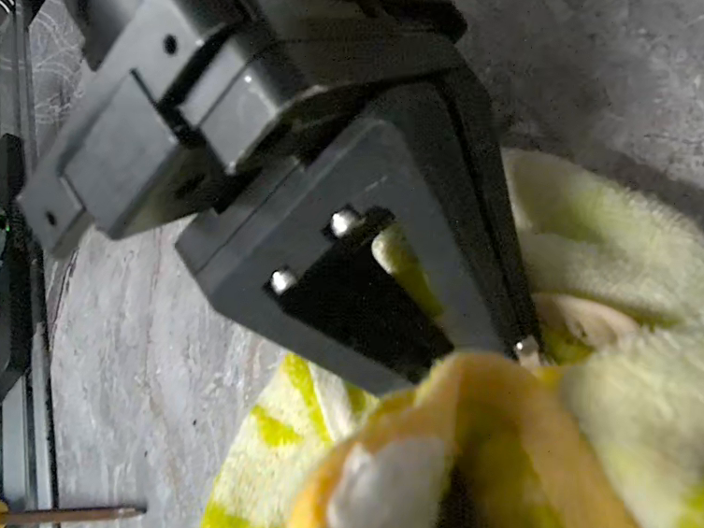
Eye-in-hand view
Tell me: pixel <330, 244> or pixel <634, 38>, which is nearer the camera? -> Pixel <330, 244>.
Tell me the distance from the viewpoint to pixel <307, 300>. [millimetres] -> About 148 millimeters.
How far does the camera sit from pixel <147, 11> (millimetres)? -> About 98 millimeters.
